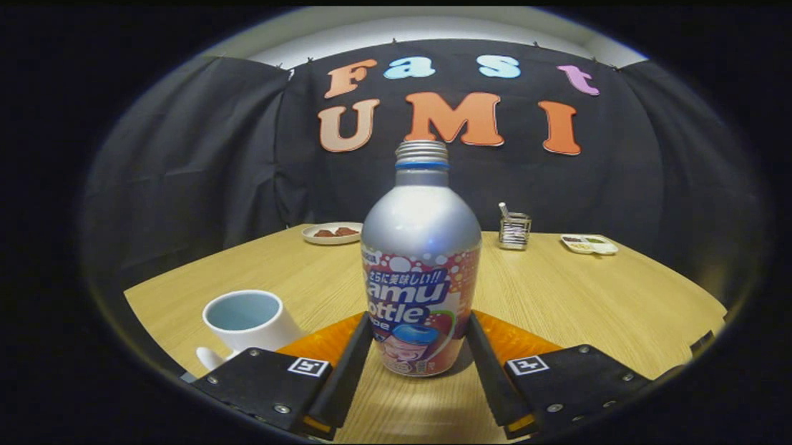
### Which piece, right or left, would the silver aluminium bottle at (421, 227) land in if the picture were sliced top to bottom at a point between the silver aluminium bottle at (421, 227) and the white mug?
right

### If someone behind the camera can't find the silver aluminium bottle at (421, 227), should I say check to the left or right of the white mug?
right

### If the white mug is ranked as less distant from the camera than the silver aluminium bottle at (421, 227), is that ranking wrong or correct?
wrong

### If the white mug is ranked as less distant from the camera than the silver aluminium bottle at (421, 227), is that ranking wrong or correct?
wrong

